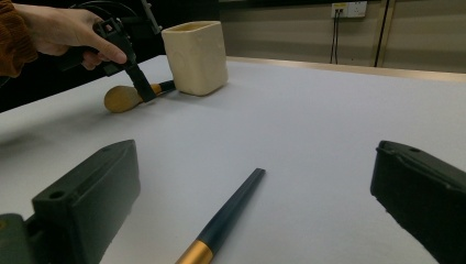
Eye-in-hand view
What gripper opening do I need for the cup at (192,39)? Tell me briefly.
Measured across, the cup at (192,39) comes to 9.7 cm.
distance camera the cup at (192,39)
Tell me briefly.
The camera sees the cup at (192,39) at a depth of 35.6 cm.
